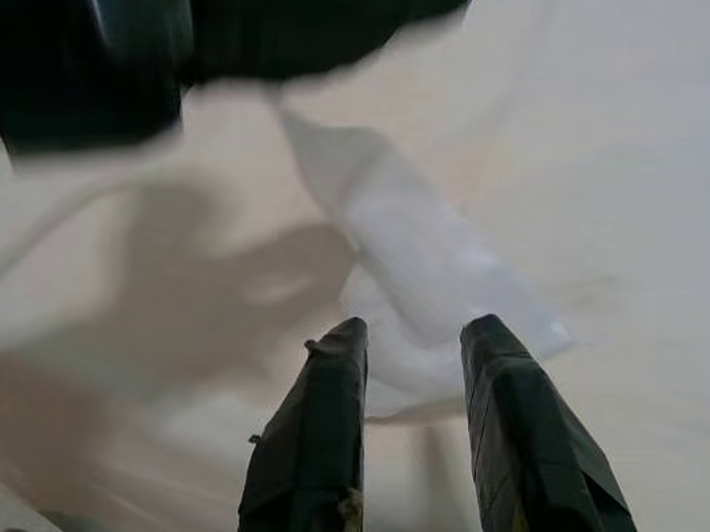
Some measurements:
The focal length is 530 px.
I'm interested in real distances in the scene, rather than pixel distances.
Query: Give me the direct distance from the point at (x=41, y=79) to the point at (x=337, y=507).
Result: Straight line: 83 millimetres.
Query: Which one's nearer, the point at (x=337, y=507) or the point at (x=353, y=296)?
Result: That's the point at (x=337, y=507).
Query: the point at (x=171, y=423) vs the point at (x=41, y=79), which is further away
Result: The point at (x=171, y=423) is further away.
Query: How much distance separates the camera from the point at (x=276, y=275)?
Result: Somewhere near 230 millimetres.
Query: Checking: how far is the point at (x=353, y=296) from the point at (x=100, y=264)?
Result: Estimated: 119 millimetres.
Query: distance the point at (x=129, y=208) and the point at (x=171, y=423)
Result: Just about 111 millimetres.
